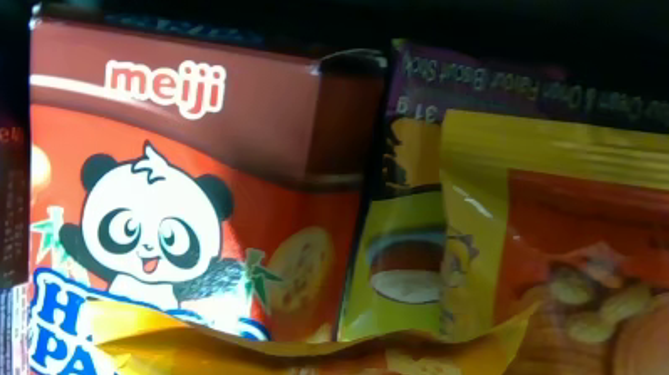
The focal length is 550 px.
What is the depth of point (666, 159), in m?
0.092
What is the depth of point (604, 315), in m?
0.090
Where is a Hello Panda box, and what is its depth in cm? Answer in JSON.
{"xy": [202, 133], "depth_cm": 10.3}
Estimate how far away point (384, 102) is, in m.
0.110
